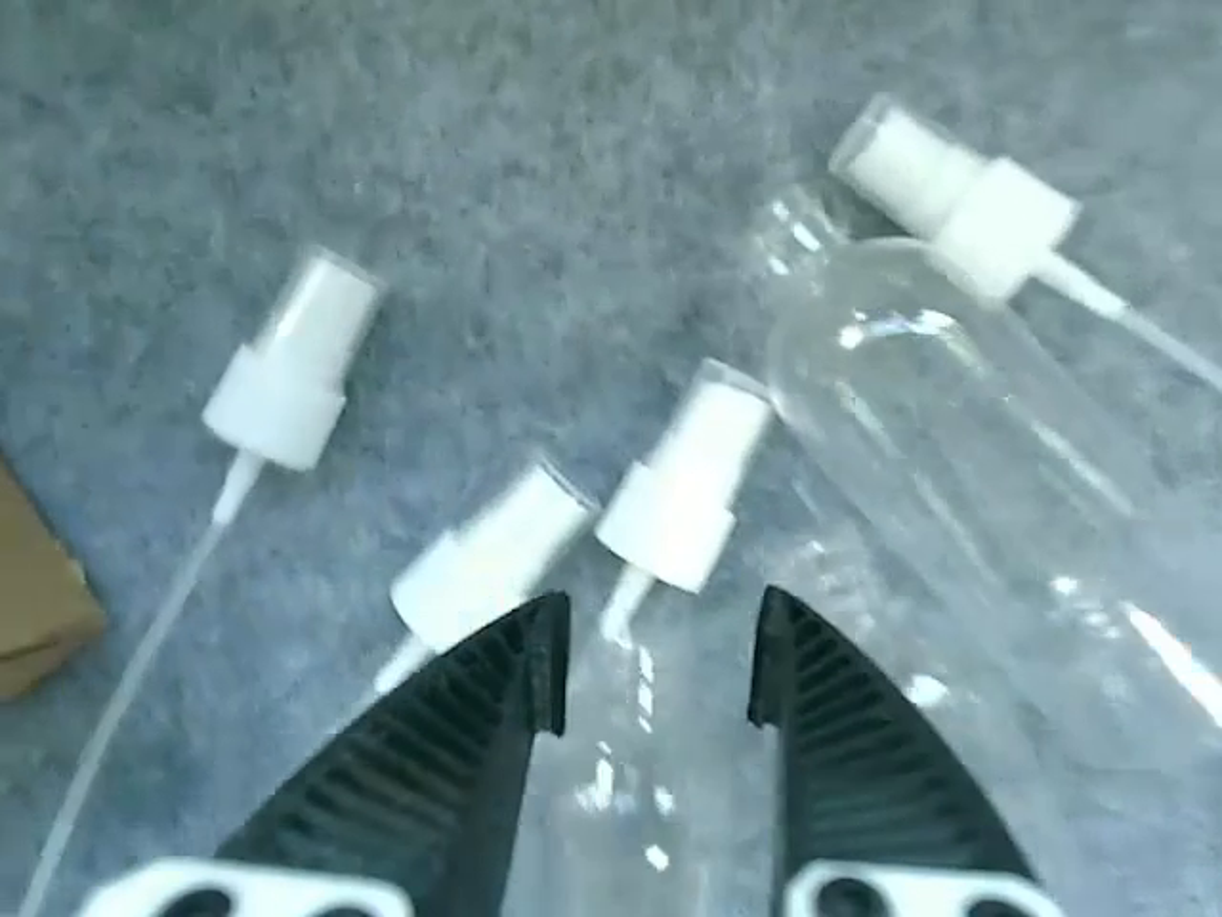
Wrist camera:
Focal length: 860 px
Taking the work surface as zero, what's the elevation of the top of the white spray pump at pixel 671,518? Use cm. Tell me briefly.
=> It reaches 2.1 centimetres.
